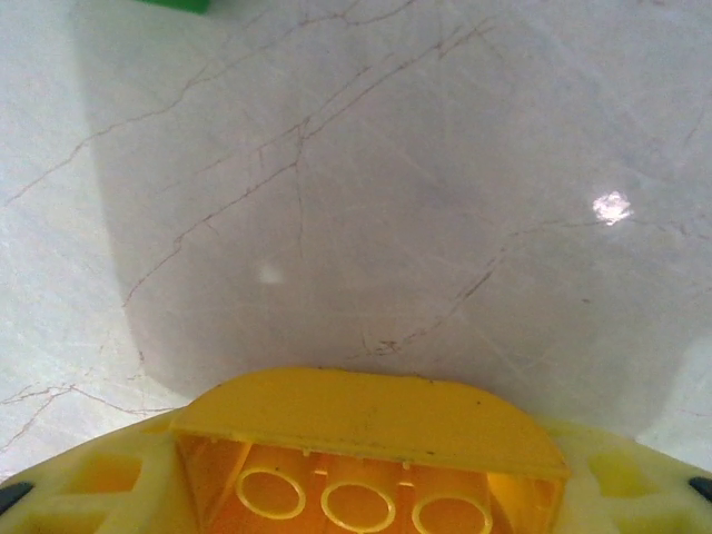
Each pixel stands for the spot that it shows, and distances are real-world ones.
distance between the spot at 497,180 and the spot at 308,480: 6.1 centimeters.
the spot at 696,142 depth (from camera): 6.4 centimeters.
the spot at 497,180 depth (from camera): 7.0 centimeters.
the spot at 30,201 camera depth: 8.4 centimeters.
